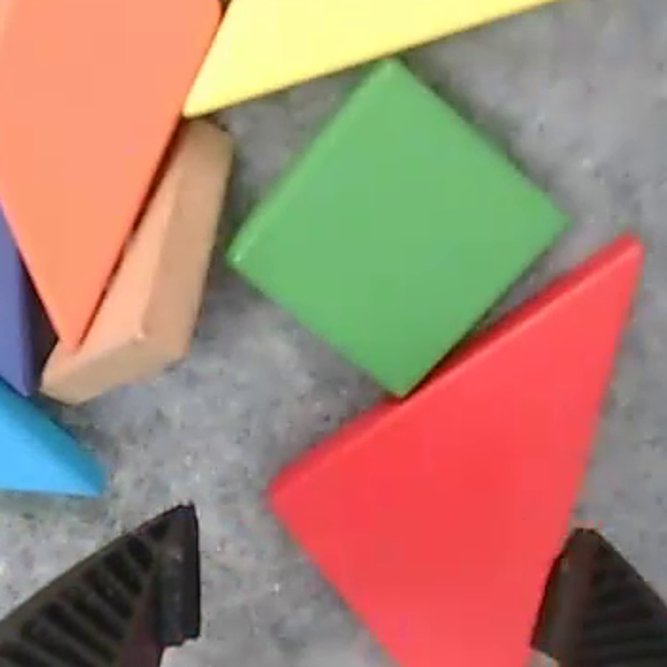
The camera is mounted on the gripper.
### The green square less wide than 8.3 cm?
Options: No | Yes
Yes

### How long would a straight line from the red triangle near column 465, row 477 to the orange parallelogram near column 84, row 105 be?
Options: 8.2 cm | 5.4 cm | 18.9 cm | 12.5 cm
8.2 cm

